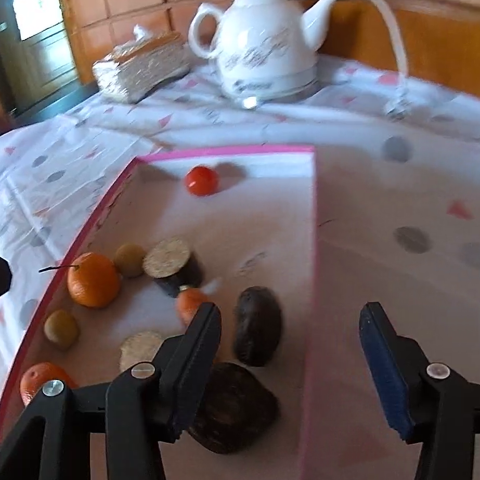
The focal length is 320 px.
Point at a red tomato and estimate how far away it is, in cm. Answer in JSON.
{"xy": [201, 180], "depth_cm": 27.7}
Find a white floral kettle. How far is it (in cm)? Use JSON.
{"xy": [268, 55], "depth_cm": 38.5}
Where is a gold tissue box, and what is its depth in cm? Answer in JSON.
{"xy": [143, 66], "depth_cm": 50.9}
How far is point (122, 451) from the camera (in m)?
0.046
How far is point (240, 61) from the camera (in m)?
0.396
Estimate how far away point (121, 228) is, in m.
0.264
